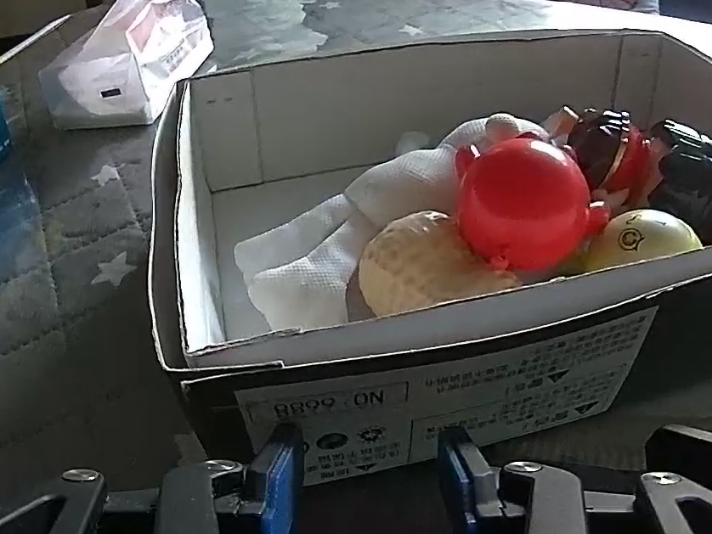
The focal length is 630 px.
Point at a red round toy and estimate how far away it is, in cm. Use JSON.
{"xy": [522, 204], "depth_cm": 21.1}
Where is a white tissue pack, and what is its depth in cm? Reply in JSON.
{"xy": [131, 64], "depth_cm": 37.2}
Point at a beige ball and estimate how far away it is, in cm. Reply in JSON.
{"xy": [420, 263], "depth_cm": 22.1}
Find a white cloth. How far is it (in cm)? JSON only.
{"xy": [318, 242], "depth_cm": 25.0}
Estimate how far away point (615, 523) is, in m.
0.09
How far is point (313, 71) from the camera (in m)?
0.30
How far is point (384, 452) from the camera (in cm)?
18.7
